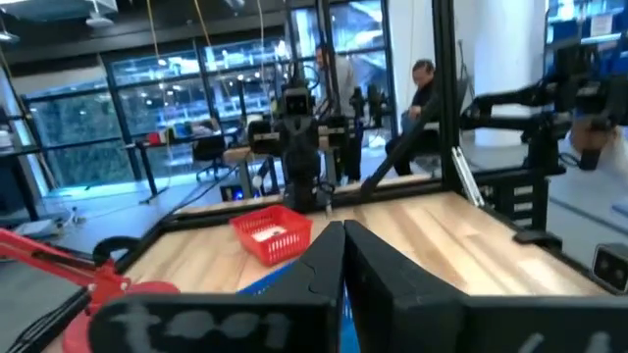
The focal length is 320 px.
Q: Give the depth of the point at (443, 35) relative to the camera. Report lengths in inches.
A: About 28.0 inches.
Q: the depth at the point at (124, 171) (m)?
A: About 3.984 metres.
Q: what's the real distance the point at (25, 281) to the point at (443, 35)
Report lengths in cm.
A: About 305.8 centimetres.
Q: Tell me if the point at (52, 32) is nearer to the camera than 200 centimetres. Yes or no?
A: No.
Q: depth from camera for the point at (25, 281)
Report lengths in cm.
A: About 228.1 centimetres.
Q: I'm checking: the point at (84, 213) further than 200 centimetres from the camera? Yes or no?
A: Yes.
